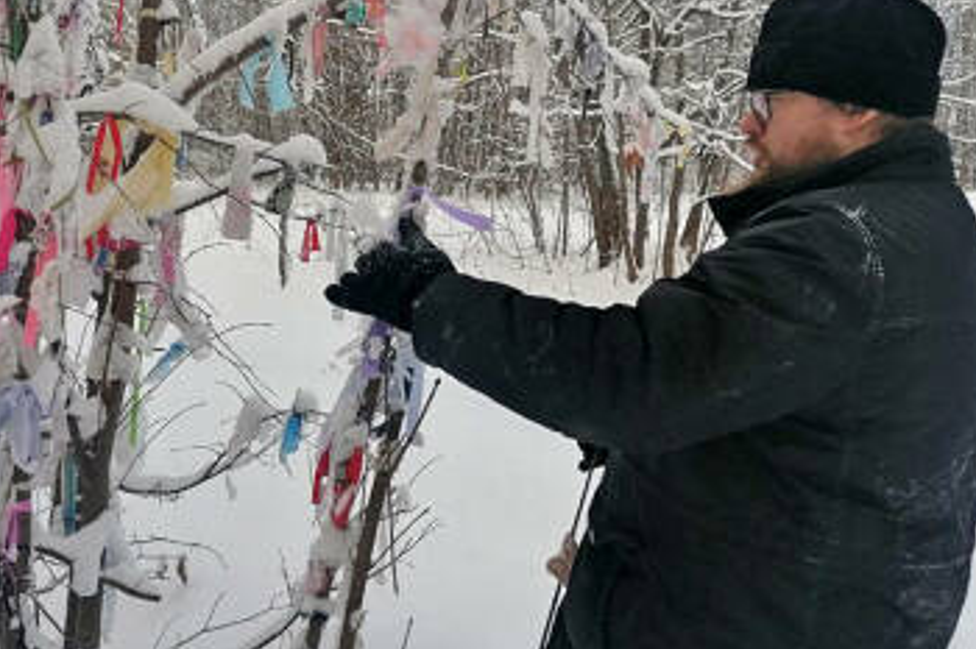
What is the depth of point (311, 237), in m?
1.678
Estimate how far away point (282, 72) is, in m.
1.534
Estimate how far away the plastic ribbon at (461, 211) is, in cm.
156.9
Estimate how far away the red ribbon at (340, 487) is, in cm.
178.0
